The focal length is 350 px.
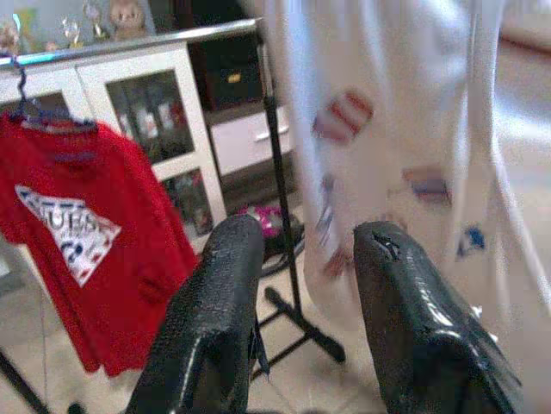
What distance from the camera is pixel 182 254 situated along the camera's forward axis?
0.665m

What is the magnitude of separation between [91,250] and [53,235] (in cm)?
7.5

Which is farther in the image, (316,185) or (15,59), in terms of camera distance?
(15,59)

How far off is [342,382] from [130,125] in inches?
40.71

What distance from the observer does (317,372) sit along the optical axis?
0.963 meters

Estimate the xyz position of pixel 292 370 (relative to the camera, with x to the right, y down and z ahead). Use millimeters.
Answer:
(41, 455, 980)

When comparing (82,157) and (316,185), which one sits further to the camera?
(82,157)

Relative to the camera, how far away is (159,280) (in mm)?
672

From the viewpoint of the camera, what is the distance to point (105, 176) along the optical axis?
1.884ft

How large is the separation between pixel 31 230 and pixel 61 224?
0.251ft

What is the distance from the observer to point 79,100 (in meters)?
1.031

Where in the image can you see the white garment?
(387, 147)

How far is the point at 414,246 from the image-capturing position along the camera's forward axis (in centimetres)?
7.9

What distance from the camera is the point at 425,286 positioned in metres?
0.066

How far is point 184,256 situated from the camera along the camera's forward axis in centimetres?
66.9

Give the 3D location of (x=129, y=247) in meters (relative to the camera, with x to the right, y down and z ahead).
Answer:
(-0.276, 0.073, 0.647)

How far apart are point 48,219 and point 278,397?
0.702 metres

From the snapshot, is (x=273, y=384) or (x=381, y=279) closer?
(x=381, y=279)
